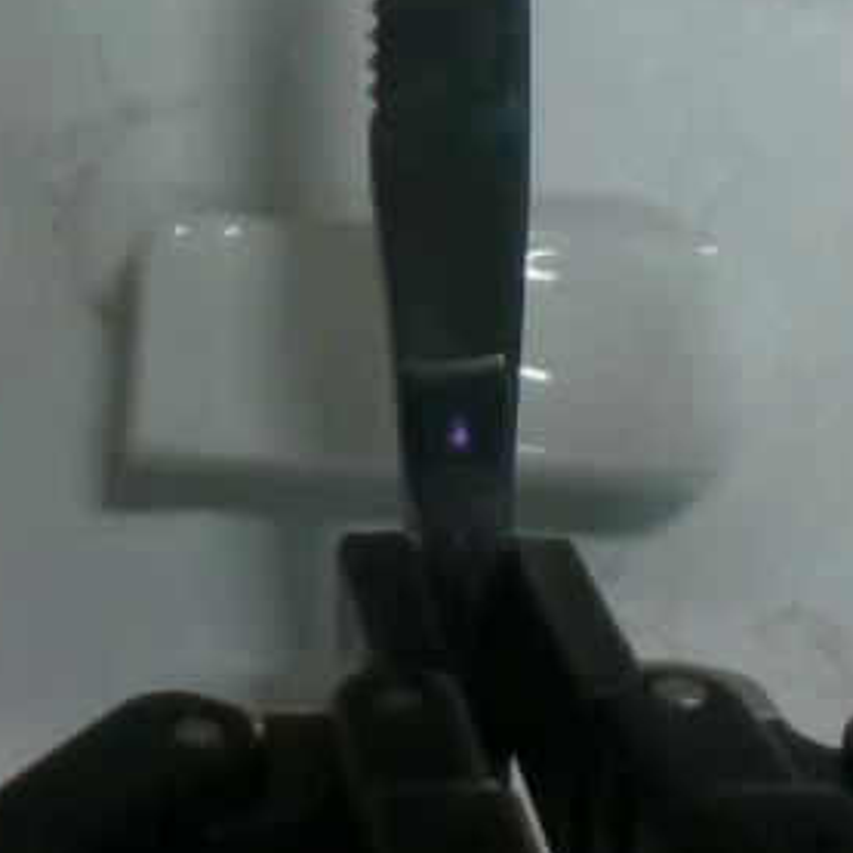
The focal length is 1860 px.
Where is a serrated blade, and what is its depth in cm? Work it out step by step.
Pixel: (448, 127)
Endpoints: (374, 58), (528, 58)
Span in the image = 528 - 374 = 154 px
Physical span ≈ 1.4 cm
Depth = focal length × physical span / span in the image = 1860 × 1.4 / 154 = 16.9 cm
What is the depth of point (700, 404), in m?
0.232
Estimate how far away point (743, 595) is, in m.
0.242
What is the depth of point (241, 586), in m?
0.244
